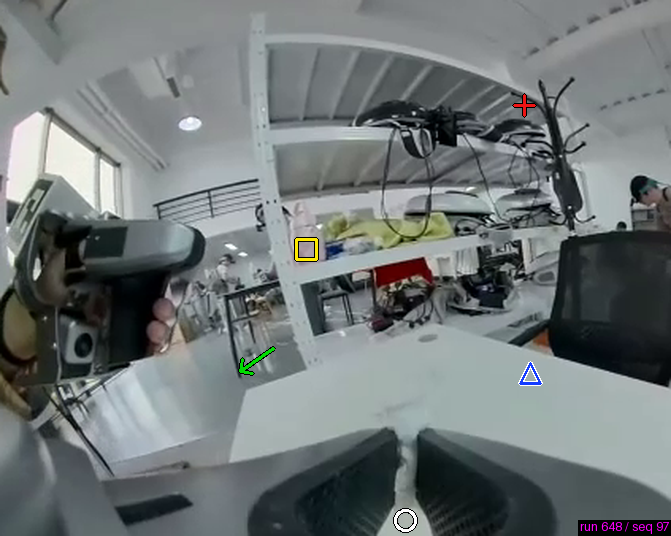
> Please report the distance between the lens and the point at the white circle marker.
About 15.4 cm.
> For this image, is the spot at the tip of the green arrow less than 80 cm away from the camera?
No.
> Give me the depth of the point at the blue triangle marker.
About 30.3 cm.
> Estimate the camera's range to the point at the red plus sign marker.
About 112.9 cm.
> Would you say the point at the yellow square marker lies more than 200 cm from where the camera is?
No.
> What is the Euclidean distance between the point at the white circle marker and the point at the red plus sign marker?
About 200.5 cm.
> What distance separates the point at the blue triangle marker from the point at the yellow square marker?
About 67.4 cm.
